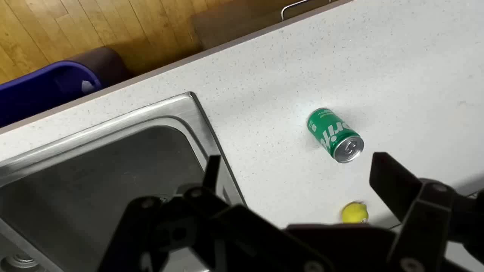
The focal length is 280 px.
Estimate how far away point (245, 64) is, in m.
0.451
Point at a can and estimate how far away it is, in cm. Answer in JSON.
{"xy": [342, 142], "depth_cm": 44.0}
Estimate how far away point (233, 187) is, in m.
0.567
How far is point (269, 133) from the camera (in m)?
0.527
